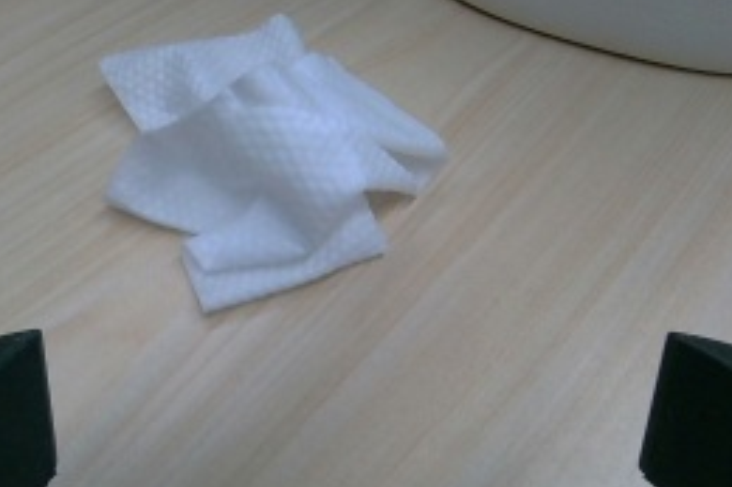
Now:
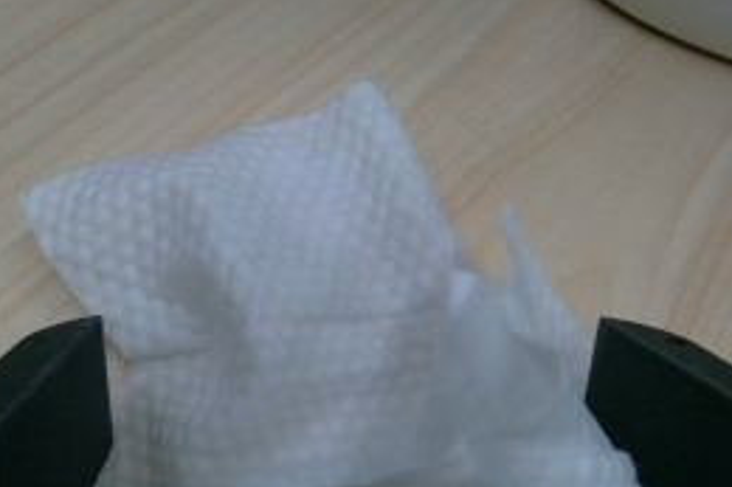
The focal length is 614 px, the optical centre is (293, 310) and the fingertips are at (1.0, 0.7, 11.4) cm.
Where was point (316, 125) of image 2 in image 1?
[254, 37]
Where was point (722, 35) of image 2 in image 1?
[498, 4]
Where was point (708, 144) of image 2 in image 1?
[483, 61]
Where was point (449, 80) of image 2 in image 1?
[340, 26]
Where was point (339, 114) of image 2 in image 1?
[266, 31]
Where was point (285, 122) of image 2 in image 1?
[238, 36]
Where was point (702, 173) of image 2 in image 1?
[476, 74]
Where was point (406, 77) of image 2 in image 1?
[316, 24]
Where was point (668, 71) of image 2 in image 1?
[471, 26]
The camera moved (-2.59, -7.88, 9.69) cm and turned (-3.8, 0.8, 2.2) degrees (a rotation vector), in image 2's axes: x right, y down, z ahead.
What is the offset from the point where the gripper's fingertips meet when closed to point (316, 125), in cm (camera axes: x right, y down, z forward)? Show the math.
Same point in image 1: (254, 37)
Lens distortion: small
Corrected for the turn = (254, 37) rotated by (3.8, -0.8, -2.2) degrees = (232, -12)
Parallax in y = -12 - 125 = -137 px
Pixels from centre = -12 - 310 = -322 px
Depth = (focal length * move down - pixels from centre * move ahead) / parallax = (614 * (-7.88) - (-322) * 9.69) / (-137) = (-4838.32 - (-3120.18)) / (-137) = -1718.14 / (-137) = 12.5 cm
Right of the camera = (x - centre x) * depth / focal length = (316 - 293) * 12.5 / 614 = 0.5 cm
Down from the camera = (y - centre y) * depth / focal length = (125 - 310) * 12.5 / 614 = -3.8 cm
Offset = (right, down, depth) - fingertips = (0.5, -3.8, 12.5) - (1.0, 0.7, 11.4) = (-0.5, -4.5, 1.1) cm
Between the fingers? no
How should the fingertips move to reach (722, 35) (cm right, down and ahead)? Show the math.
Same point in image 1: (498, 4)
Lens distortion: small
Corrected for the turn = (498, 4) rotated by (3.8, -0.8, -2.2) degrees = (483, -55)
Parallax in x = 483 - 722 = -239 px
Pixels from centre = 483 - 293 = 190 px
Depth = (focal length * move right - pixels from centre * move ahead) / parallax = (614 * (-2.59) - 190 * 9.69) / (-239) = (-1590.26 - 1841.1) / (-239) = -3431.36 / (-239) = 14.4 cm
Right of the camera = (x - centre x) * depth / focal length = (722 - 293) * 14.4 / 614 = 10.1 cm
Down from the camera = (y - centre y) * depth / focal length = (35 - 310) * 14.4 / 614 = -6.4 cm
Offset = (right, down, depth) - fingertips = (10.1, -6.4, 14.4) - (1.0, 0.7, 11.4) = (9.1, -7.1, 3.0) cm
Between the fingers? no
